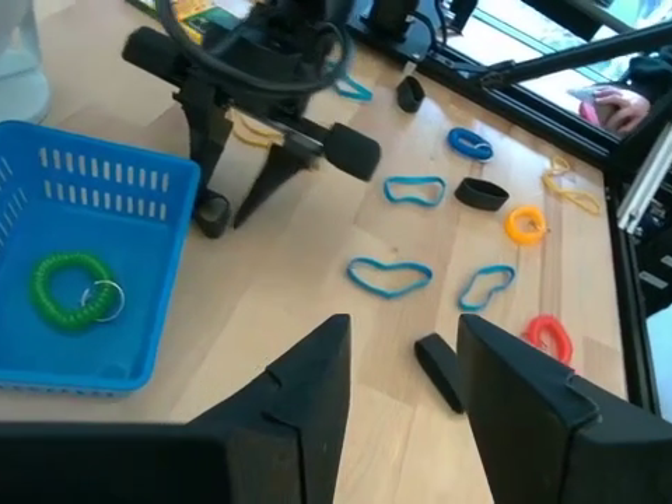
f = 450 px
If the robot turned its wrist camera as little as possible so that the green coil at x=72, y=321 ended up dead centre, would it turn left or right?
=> Left.
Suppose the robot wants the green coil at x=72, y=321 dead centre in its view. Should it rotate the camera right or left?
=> Left.
